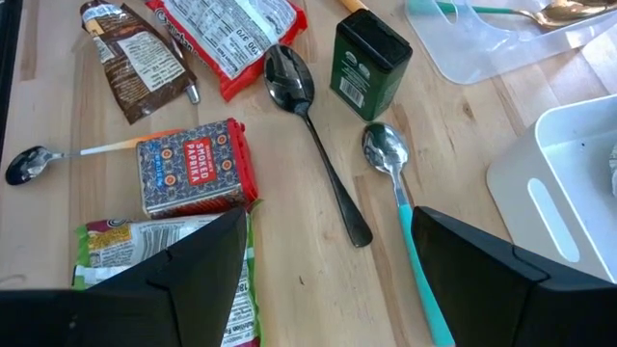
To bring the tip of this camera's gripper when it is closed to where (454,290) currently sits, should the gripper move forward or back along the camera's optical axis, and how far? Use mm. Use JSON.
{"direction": "back", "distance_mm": 27}

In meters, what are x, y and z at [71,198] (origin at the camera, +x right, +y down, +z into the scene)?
(-0.213, 0.023, 0.281)

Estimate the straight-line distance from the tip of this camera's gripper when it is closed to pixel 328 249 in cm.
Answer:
16.3

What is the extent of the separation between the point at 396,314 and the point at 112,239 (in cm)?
22.8

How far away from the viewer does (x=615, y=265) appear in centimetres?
25.3

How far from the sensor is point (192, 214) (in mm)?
239

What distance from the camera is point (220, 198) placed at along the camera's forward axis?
235mm

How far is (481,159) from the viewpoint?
0.290m

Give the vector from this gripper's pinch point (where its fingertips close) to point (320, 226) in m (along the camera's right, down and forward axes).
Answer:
(0.001, 0.028, 0.162)

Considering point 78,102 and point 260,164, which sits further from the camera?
point 78,102

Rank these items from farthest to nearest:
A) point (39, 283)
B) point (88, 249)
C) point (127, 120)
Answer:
1. point (127, 120)
2. point (39, 283)
3. point (88, 249)

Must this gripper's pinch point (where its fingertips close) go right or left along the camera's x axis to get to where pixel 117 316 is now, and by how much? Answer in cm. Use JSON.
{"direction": "left", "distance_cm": 3.8}

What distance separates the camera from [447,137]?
298 millimetres

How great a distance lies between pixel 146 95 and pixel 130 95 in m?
0.014

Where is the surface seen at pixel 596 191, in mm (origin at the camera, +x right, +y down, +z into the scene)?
(255, 17, 272)

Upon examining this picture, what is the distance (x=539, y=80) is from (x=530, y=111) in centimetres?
4.0

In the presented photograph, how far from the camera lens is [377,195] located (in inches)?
11.00

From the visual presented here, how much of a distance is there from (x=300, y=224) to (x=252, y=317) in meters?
0.084

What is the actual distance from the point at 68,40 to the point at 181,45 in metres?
0.128

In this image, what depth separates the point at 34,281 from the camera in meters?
0.258

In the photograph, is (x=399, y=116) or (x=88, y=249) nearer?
(x=88, y=249)

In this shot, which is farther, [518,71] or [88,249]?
[518,71]

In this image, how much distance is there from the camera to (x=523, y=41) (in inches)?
12.91

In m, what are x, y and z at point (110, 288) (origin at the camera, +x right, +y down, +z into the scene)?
(-0.036, 0.021, 0.056)

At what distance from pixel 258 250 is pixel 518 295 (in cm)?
22.4

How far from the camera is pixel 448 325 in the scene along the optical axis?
0.087 metres

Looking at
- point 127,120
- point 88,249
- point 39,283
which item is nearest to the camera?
point 88,249
